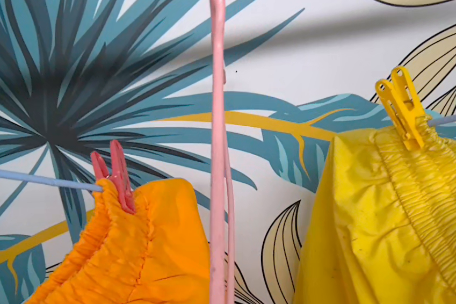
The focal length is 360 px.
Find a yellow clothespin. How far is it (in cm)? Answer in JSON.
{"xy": [397, 91], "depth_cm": 25.7}
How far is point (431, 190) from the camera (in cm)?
26.2
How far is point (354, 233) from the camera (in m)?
0.292
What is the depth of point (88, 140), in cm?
40.8
